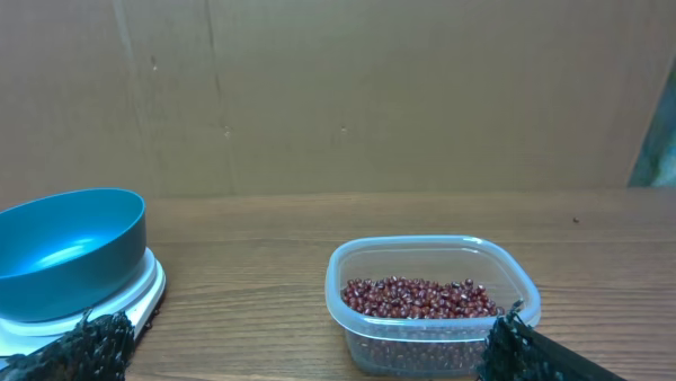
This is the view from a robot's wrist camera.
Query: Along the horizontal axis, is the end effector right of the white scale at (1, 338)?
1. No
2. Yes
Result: 2.
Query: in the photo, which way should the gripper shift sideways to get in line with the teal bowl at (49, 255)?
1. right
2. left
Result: 2.
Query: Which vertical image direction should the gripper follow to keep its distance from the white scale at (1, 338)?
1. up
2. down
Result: 1.
